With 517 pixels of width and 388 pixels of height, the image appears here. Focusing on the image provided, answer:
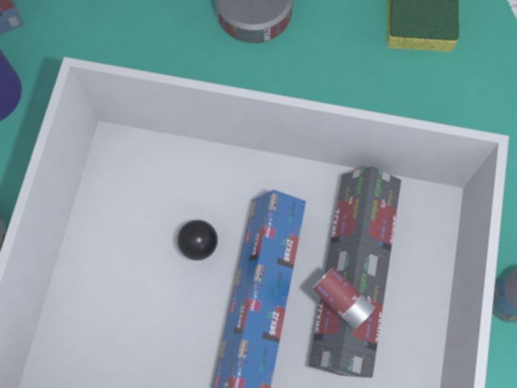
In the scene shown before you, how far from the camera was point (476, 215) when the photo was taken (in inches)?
25.62

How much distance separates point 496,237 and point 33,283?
0.410 m

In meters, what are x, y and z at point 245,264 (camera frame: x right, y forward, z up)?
(-0.013, 0.673, -0.066)

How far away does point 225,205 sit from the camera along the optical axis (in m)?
0.725

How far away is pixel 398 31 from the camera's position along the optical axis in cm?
75.8

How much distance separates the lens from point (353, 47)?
786 mm

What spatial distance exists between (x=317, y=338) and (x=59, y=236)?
0.269m

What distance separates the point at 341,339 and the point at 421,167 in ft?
0.627

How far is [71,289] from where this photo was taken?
0.698m

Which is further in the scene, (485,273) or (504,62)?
(504,62)

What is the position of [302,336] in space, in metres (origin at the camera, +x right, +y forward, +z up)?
(0.042, 0.682, -0.135)

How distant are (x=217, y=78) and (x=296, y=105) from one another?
0.170m

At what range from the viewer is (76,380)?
67.0 centimetres

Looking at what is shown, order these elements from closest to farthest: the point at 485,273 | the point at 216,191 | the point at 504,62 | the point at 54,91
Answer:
the point at 485,273, the point at 54,91, the point at 216,191, the point at 504,62

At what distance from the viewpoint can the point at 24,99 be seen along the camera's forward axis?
0.769 metres

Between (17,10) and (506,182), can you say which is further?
(17,10)

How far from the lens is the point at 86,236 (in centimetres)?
71.5
